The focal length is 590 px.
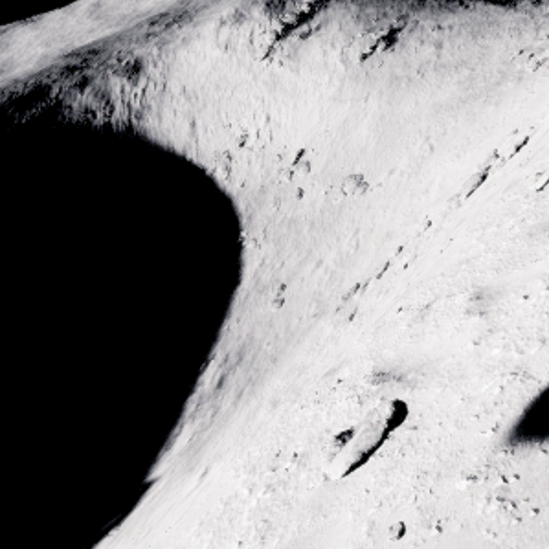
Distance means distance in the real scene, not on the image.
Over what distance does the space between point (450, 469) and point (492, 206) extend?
5723mm

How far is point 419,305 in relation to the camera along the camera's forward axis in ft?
20.8

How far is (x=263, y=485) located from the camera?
16.6 ft

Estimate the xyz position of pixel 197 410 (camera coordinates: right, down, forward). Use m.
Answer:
(-3.81, 6.96, 32.72)

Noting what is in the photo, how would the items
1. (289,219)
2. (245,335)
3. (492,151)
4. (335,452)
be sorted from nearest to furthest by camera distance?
(335,452) → (492,151) → (245,335) → (289,219)

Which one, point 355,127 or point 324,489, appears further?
point 355,127

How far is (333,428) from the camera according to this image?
16.4 feet

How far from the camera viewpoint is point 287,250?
44315 mm

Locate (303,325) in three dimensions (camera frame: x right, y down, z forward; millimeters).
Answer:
(1729, 2593, 31739)

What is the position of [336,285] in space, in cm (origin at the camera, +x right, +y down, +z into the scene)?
(365, 50, 3307)

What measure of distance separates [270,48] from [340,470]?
63.8 m

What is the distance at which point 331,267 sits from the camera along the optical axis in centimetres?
3632

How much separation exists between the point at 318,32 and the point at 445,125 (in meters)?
27.5

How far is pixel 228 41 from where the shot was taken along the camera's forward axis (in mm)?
65768

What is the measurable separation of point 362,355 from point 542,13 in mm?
46661

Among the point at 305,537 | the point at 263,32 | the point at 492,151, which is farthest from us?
the point at 263,32

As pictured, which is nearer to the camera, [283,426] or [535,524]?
[535,524]

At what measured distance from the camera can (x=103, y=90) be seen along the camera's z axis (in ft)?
237

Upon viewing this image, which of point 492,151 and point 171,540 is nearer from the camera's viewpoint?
point 171,540

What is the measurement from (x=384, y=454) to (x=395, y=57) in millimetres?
52078

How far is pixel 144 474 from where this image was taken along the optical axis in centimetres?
2961

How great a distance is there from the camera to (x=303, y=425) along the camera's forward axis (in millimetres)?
5663

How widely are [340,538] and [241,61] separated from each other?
65.2m
